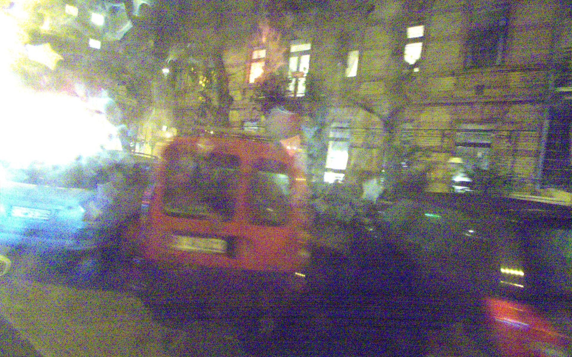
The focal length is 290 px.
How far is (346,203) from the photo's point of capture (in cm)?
753

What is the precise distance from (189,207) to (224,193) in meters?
0.76

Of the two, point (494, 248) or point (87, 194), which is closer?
point (494, 248)

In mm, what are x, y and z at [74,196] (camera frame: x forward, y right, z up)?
(3573, -2589, -115)

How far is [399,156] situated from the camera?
691 centimetres

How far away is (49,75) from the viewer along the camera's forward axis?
104 feet

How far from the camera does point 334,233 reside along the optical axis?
7.42 meters

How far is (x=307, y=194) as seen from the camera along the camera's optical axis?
259cm

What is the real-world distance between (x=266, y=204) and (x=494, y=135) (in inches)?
380

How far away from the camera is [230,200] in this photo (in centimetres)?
247

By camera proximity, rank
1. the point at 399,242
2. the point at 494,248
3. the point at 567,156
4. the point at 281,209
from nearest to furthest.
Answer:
the point at 494,248 < the point at 281,209 < the point at 399,242 < the point at 567,156

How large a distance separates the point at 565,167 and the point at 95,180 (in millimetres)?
11287

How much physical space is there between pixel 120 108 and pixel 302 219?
13959 mm

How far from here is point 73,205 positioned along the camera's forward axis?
3.54 m

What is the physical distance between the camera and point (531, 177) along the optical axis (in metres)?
8.81

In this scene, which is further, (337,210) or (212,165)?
(337,210)

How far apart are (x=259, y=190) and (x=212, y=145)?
0.56 metres

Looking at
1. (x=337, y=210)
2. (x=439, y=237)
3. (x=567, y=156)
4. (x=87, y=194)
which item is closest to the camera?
(x=439, y=237)

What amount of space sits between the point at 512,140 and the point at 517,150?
1.05 ft

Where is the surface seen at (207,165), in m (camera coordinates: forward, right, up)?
(2.50, -0.68, 0.17)

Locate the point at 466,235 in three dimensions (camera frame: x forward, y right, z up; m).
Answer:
(1.99, 1.22, -0.32)

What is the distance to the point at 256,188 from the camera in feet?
8.25
